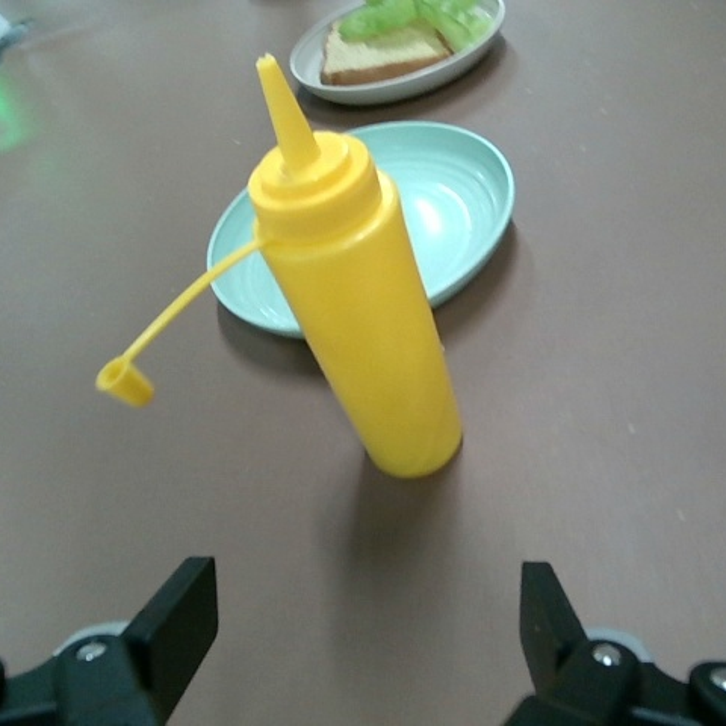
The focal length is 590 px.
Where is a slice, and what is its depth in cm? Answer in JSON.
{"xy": [410, 49], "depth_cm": 49.8}
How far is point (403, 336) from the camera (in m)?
0.20
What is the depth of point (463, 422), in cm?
28.2
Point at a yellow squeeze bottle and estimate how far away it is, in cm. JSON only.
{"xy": [328, 227], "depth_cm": 16.2}
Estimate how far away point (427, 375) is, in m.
0.22
